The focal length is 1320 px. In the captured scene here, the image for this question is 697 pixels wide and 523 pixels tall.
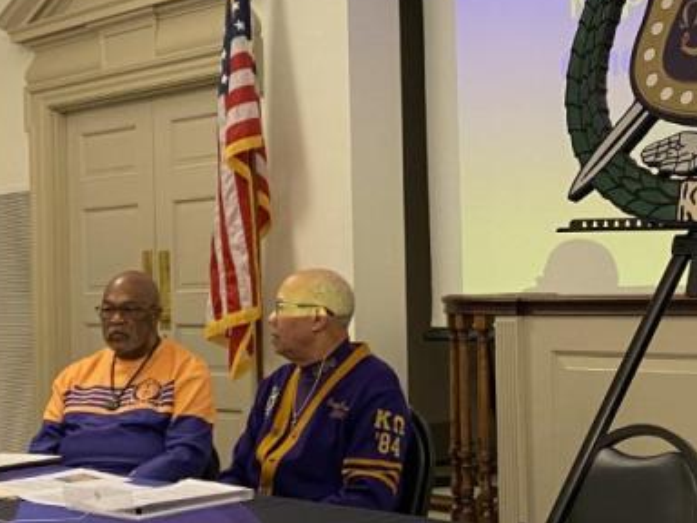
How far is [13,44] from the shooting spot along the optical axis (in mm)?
6134

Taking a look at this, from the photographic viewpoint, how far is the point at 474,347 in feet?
13.8

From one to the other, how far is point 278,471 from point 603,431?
1.75 m

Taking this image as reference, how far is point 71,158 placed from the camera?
5.91 m

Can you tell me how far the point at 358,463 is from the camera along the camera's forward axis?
10.2 ft

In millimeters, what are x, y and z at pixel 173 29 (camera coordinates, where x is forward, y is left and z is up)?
(5295, 697, 925)

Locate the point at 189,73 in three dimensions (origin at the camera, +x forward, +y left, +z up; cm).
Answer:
(520, 62, 74)

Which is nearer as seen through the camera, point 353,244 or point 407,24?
point 353,244

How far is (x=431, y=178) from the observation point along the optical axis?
22.7ft

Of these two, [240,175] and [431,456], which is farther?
[240,175]

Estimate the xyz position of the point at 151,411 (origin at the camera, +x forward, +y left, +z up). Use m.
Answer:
(3.51, 0.52, -0.39)

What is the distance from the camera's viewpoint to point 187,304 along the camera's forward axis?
536 cm

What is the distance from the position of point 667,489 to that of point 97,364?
180 centimetres

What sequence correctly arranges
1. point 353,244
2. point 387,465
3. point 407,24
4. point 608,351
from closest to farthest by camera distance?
point 387,465 → point 608,351 → point 353,244 → point 407,24

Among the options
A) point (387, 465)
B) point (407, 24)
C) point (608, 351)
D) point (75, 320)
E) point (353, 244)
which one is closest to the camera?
point (387, 465)

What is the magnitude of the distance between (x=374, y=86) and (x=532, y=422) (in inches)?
54.0

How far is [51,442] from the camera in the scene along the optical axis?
364cm

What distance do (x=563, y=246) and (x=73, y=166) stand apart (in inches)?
86.7

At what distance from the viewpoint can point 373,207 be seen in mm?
4679

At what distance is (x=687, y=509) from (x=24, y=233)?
168 inches

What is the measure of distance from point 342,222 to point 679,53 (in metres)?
3.02

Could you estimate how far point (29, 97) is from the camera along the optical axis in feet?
19.7
